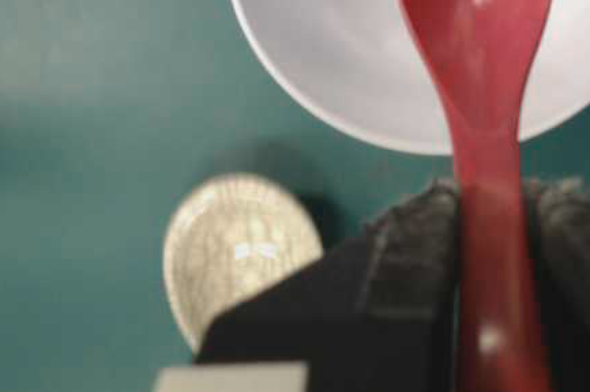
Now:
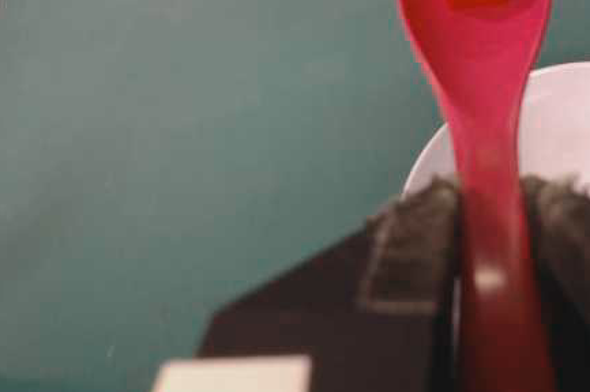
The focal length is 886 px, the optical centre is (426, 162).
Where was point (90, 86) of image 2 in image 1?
out of view
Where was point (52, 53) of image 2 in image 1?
out of view
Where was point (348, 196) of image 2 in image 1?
out of view
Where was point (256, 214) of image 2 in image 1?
out of view
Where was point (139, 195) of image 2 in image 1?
out of view
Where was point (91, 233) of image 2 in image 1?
out of view
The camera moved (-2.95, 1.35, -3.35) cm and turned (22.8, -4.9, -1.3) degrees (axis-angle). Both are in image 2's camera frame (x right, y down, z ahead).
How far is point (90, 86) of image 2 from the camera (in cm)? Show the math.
Match in image 1: out of view, so can't triangulate
Estimated depth ≈ 49.3 cm
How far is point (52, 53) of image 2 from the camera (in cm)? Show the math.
Match in image 1: out of view, so can't triangulate
Estimated depth ≈ 50.9 cm
